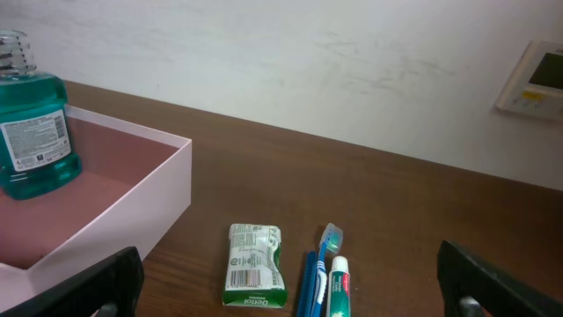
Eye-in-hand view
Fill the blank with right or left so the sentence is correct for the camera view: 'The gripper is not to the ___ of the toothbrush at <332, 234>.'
right
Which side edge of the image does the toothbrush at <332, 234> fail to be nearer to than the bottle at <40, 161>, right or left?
left
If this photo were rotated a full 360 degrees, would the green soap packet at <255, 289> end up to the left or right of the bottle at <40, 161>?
right
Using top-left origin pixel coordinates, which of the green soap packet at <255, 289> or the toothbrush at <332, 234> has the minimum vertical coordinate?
the toothbrush
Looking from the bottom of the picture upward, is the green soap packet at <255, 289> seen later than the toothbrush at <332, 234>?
no
